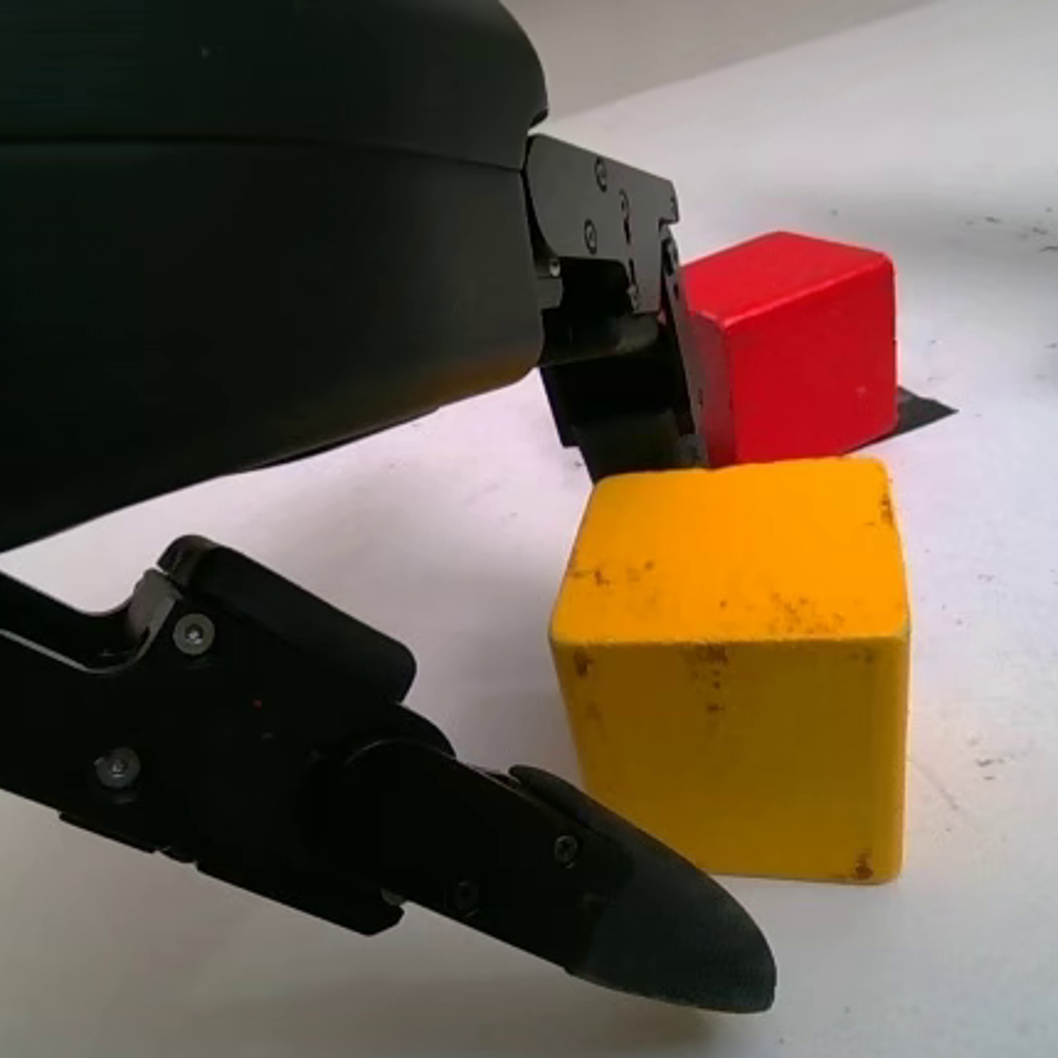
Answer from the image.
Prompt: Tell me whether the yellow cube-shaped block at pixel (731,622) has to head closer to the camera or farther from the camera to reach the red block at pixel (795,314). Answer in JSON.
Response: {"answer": "farther"}

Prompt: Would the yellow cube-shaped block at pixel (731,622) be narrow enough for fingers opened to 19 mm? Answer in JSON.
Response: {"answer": false}

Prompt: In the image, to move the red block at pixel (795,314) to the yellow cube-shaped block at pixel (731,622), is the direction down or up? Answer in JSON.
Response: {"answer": "down"}

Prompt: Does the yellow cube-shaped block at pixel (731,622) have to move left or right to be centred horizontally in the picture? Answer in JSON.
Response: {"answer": "left"}

